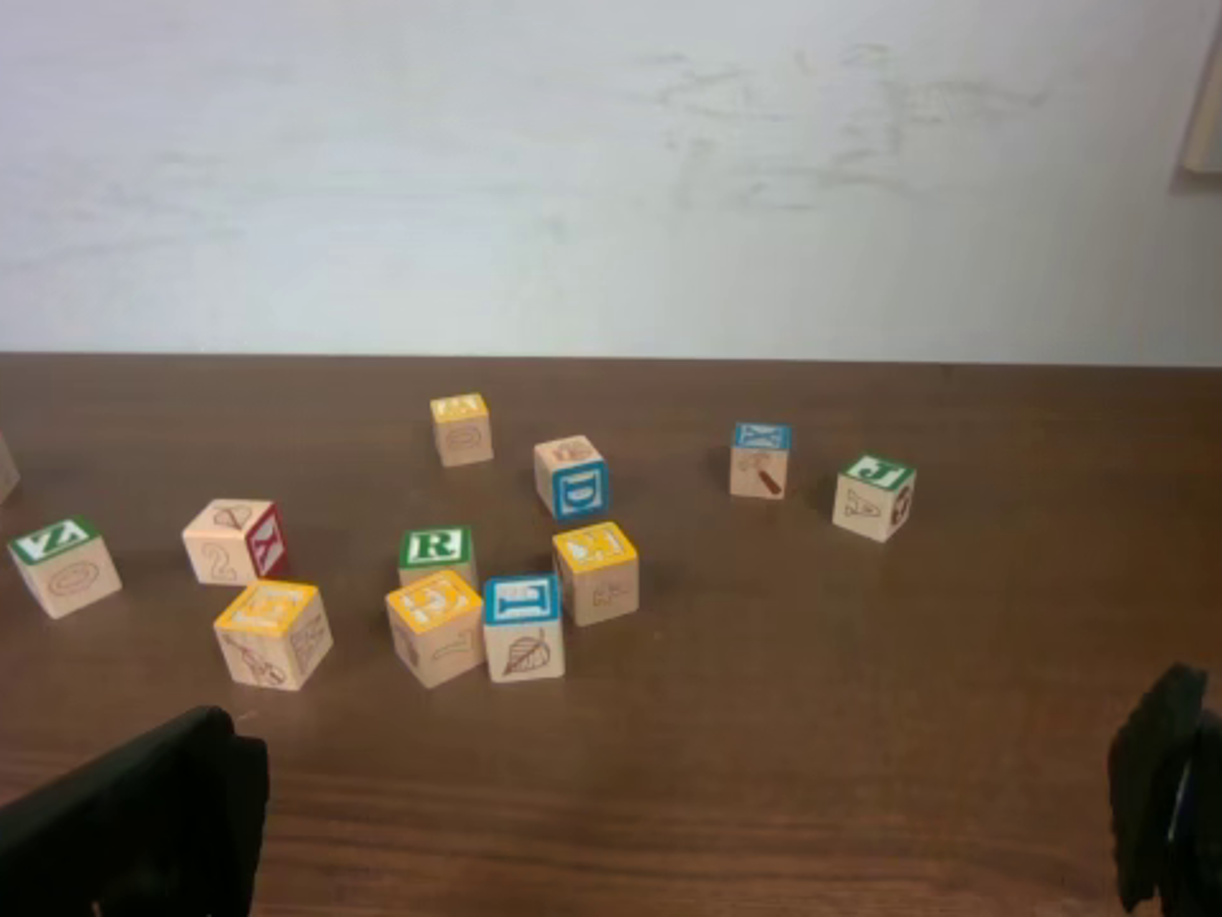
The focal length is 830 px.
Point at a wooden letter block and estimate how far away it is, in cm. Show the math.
Pixel: (436, 610)
Opposite edges: (419, 582), (460, 672)
Size in pixels = √((460 - 419)² + (672 - 582)²) = 99 px
Physical size ≈ 4.1 cm
Distance = focal length · physical size / size in pixels = 830 · 4.1 / 99 = 34.4 cm
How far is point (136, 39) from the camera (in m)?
0.547
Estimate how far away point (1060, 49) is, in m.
0.533
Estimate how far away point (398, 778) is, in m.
0.298
